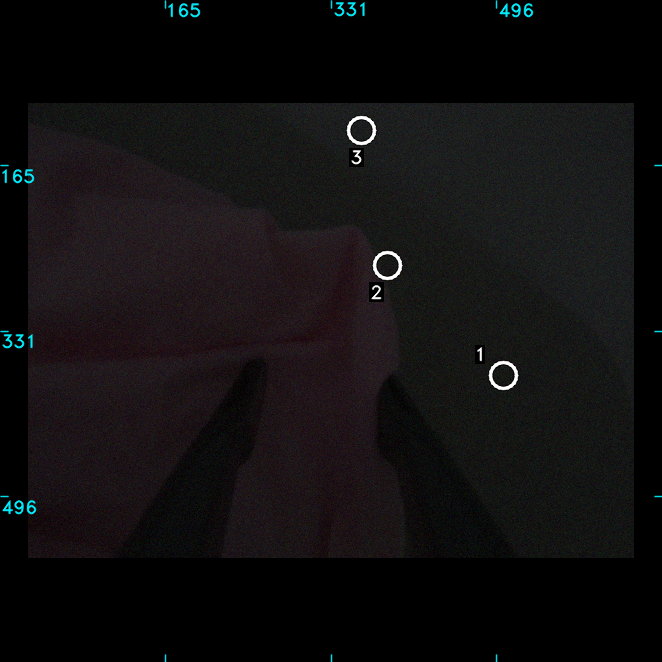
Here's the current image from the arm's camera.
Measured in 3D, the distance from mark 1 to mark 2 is 10 centimeters.
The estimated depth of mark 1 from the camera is 20 centimeters.
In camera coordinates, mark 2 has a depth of 20 centimeters.
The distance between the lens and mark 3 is 26 centimeters.
